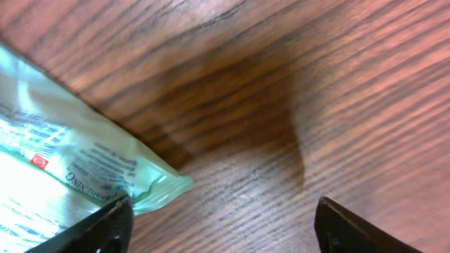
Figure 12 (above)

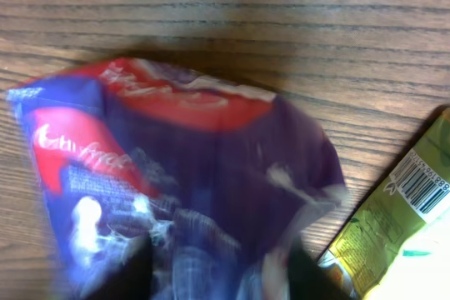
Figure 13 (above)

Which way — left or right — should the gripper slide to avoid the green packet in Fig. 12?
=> Right.
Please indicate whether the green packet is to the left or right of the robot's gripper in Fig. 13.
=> Right.
